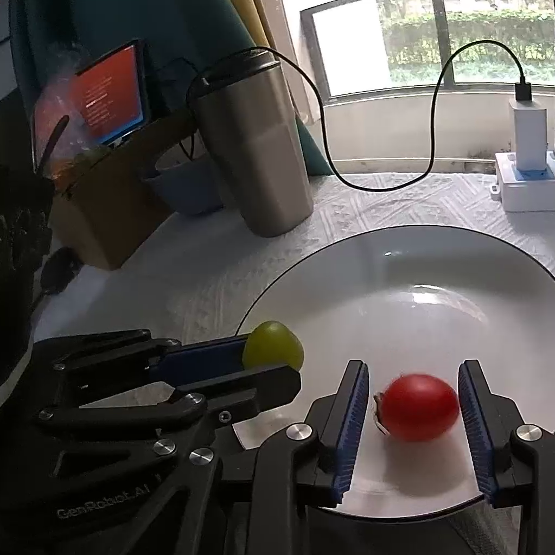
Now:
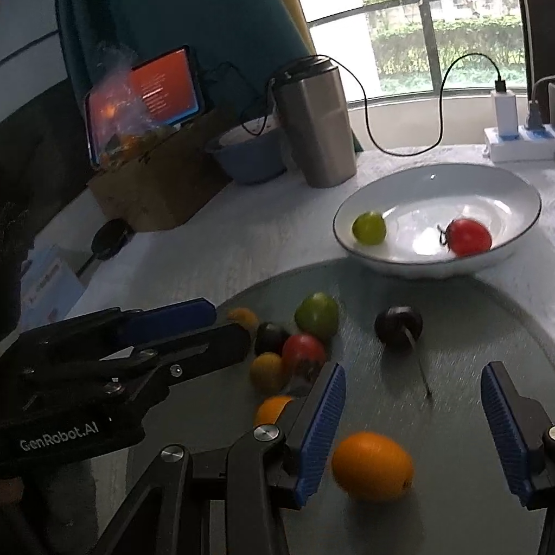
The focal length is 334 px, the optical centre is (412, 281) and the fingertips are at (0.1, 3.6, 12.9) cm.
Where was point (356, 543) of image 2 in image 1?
out of view
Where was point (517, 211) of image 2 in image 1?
[539, 344]
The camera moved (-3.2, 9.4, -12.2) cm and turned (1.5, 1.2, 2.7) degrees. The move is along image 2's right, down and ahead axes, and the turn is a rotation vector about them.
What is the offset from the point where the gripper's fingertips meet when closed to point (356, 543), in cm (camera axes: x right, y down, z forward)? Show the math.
Same point in image 1: out of view, so can't triangulate
Depth ≈ 11.9 cm
Right of the camera ≈ -2.6 cm
Down from the camera ≈ 12.3 cm
Offset = (right, down, depth) - fingertips = (-2.6, 12.3, 11.9) - (0.1, 3.6, 12.9) = (-2.7, 8.7, -1.0) cm
Between the fingers? no
